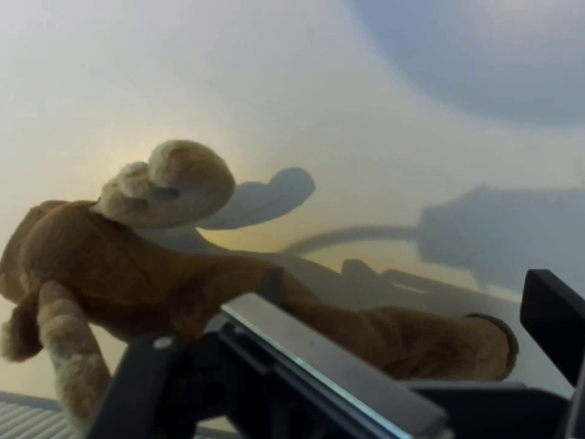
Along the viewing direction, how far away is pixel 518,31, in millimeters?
Roughly 201mm.
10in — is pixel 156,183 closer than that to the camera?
yes
